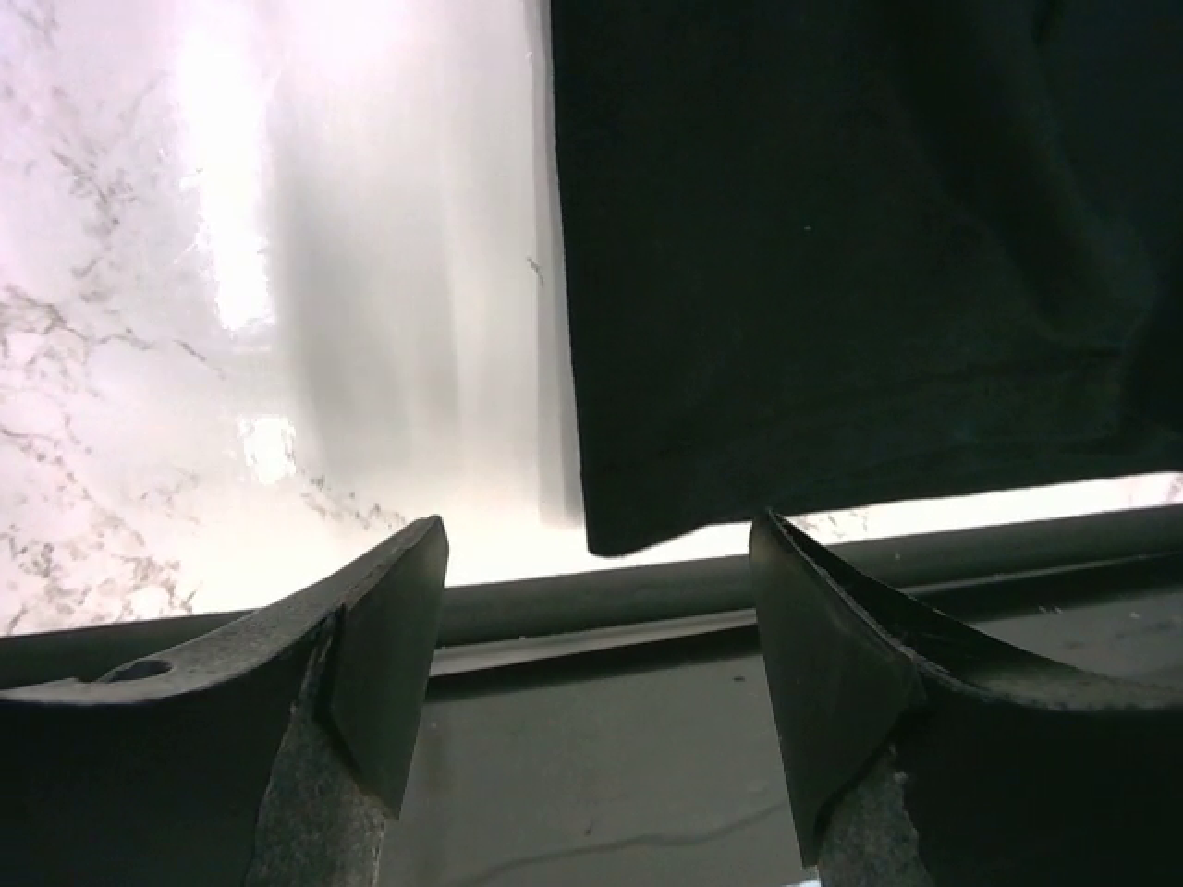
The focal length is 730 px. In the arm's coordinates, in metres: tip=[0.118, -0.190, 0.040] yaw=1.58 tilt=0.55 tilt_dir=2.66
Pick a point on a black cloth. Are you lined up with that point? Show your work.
Black cloth: at (873, 231)
Where the gripper would land: (557, 472)
Gap right in the image: about 0.078 m
Gap up in the image: about 0.055 m
Image right, in the arm's axes = (cos(yaw), sin(yaw)) = (cos(1.58), sin(1.58)) = (-0.009, 1.000)
Image up, in the arm's axes = (-sin(yaw), cos(yaw)) = (-1.000, -0.009)
Move = gap right * image right + gap up * image up = 0.078 * (-0.009, 1.000) + 0.055 * (-1.000, -0.009) = (-0.056, 0.078) m
Goal = tip + move = (0.118, -0.190) + (-0.056, 0.078) = (0.062, -0.112) m
Length of the move = sqrt((-0.056)^2 + 0.078^2) = 0.096 m
Lined up (within 0.02 m)? 0.096 >= 0.02, so no
